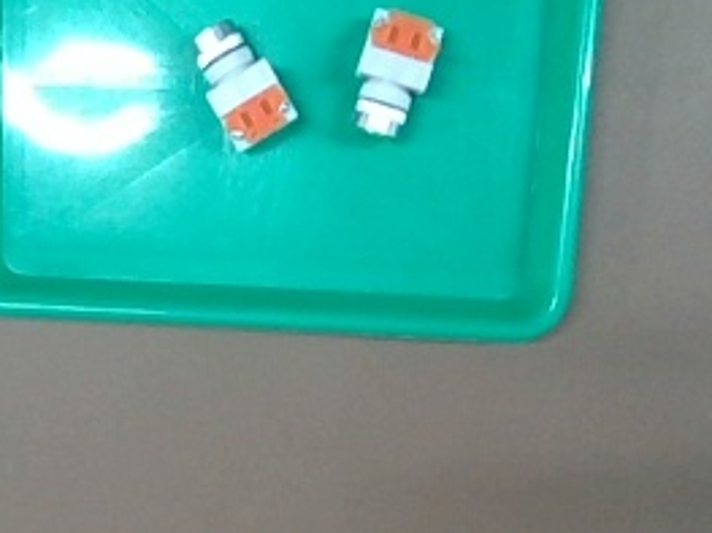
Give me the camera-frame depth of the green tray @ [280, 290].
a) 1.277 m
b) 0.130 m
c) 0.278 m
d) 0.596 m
d
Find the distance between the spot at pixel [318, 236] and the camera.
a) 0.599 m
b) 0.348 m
a
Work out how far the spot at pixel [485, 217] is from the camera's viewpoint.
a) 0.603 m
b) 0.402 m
a
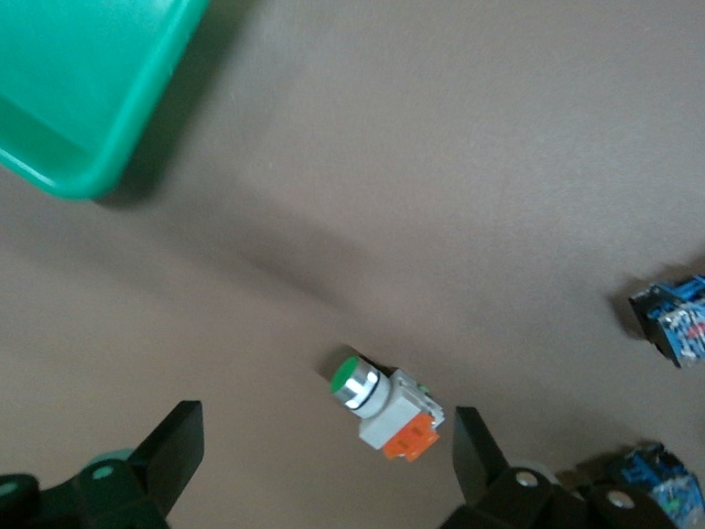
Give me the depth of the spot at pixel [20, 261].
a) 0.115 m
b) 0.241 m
b
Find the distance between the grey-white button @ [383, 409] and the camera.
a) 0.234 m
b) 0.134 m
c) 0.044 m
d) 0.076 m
a
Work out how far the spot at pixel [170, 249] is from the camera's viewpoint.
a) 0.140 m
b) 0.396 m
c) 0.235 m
c
